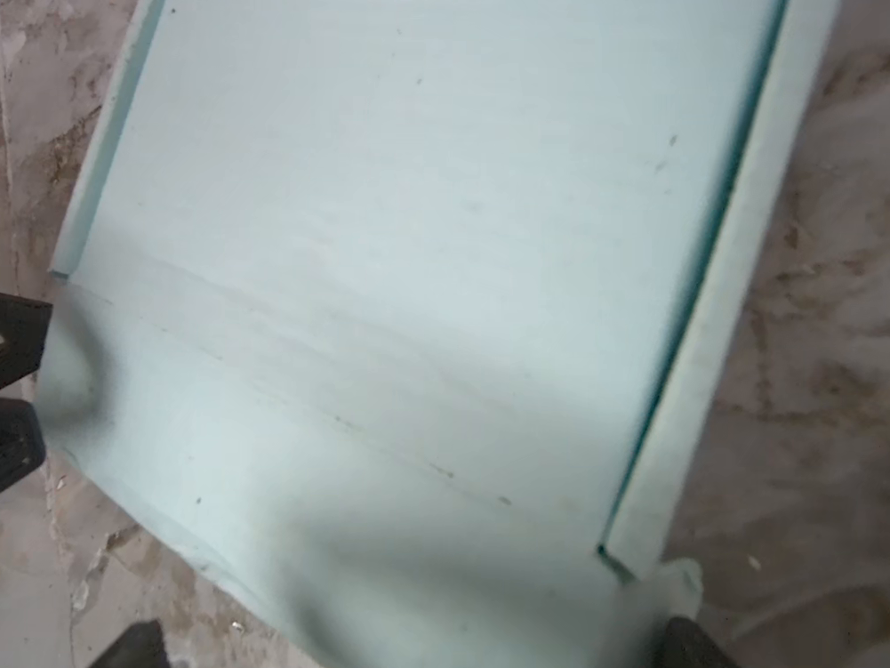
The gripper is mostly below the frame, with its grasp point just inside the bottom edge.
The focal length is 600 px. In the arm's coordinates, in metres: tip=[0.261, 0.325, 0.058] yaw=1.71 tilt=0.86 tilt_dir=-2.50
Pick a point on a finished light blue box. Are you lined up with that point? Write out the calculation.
Finished light blue box: pixel (420, 207)
Going straight down, the gripper lands at: (411, 648)
Error right in the picture ≈ 0.005 m
Error up in the picture ≈ 0.069 m
Picture right, in the arm's axes = (cos(yaw), sin(yaw)) = (cos(1.71), sin(1.71)) = (-0.139, 0.990)
Picture up, in the arm's axes = (-sin(yaw), cos(yaw)) = (-0.990, -0.139)
Move = error right × picture right + error up × picture up = 0.005 × (-0.139, 0.990) + 0.069 × (-0.990, -0.139) = (-0.069, -0.005) m
Goal = tip + move = (0.261, 0.325) + (-0.069, -0.005) = (0.192, 0.320) m
Length of the move = √((-0.069)² + (-0.005)²) = 0.069 m
Lined up (within 0.02 m)? 0.069 ≥ 0.02, so no
